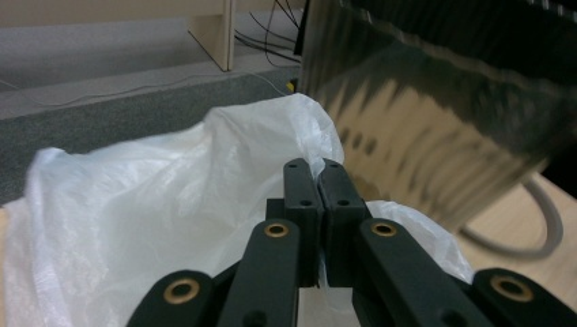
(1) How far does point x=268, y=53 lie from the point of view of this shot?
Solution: about 195.7 cm
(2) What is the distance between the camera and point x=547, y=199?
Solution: about 45.5 cm
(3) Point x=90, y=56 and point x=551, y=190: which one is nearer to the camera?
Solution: point x=551, y=190
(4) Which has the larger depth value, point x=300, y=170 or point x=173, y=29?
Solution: point x=173, y=29
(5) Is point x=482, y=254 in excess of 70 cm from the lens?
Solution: no
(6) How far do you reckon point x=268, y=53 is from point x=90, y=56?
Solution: about 102.3 cm
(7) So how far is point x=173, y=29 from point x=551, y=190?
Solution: about 212.3 cm
